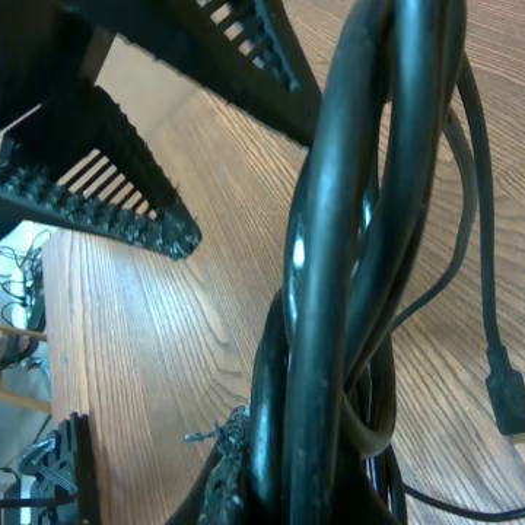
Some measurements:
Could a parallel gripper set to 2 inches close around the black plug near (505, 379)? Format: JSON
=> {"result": true}
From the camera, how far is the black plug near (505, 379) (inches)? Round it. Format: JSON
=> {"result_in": 13}
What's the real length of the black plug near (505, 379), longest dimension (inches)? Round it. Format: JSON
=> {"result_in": 2}
